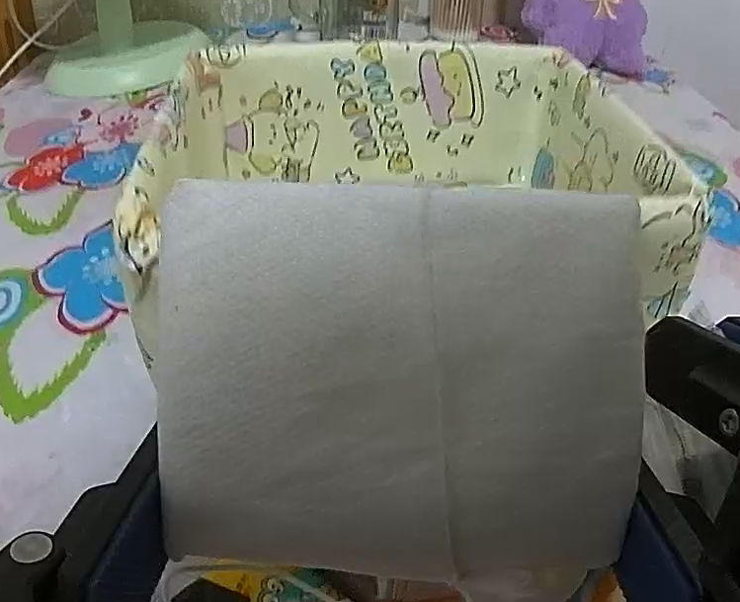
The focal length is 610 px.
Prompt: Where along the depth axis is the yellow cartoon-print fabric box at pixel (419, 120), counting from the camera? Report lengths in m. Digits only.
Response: 0.302

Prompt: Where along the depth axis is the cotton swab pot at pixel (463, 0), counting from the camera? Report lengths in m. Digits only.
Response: 0.552

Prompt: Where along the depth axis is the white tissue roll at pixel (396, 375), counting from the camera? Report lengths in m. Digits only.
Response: 0.092

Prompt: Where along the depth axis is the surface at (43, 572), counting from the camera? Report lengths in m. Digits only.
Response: 0.068

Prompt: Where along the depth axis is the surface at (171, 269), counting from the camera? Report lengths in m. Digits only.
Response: 0.098

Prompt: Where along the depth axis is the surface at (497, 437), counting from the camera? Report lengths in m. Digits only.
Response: 0.089

